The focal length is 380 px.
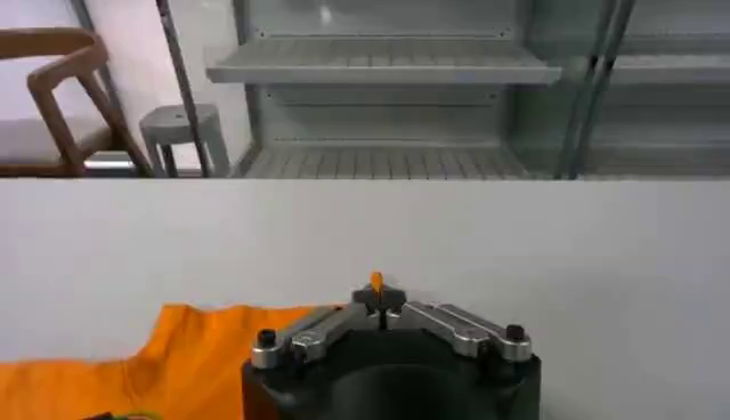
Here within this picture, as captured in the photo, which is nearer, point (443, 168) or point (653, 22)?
point (653, 22)

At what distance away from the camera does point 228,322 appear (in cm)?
20.9

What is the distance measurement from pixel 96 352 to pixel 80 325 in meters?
0.03

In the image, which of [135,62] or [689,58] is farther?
[135,62]

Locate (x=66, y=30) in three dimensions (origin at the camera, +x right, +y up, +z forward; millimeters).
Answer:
(-1085, 668, 1339)

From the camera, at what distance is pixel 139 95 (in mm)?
1622

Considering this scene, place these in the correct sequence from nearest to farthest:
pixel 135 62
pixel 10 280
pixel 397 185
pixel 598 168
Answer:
pixel 10 280 < pixel 397 185 < pixel 598 168 < pixel 135 62

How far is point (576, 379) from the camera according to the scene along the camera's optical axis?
0.587 feet

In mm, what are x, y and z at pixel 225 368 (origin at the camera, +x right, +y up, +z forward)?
(-72, -75, 186)

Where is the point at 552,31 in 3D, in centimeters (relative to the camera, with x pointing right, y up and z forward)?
(50.9, 51.5, 104.0)

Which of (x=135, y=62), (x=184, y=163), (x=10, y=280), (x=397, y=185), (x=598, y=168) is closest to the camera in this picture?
(x=10, y=280)

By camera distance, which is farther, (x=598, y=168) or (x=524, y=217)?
(x=598, y=168)

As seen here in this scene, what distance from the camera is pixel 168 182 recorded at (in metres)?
0.34

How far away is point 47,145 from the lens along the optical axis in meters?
1.20

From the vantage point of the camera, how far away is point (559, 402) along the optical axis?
0.556ft

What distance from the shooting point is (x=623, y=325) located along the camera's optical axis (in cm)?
20.4

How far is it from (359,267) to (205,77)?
943mm

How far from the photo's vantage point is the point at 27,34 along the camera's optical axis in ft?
4.35

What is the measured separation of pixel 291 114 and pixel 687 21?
114.7cm

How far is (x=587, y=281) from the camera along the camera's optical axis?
0.23 m

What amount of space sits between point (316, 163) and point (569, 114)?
0.78 meters

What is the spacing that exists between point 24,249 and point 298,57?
2.941ft

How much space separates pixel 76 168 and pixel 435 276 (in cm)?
124.9
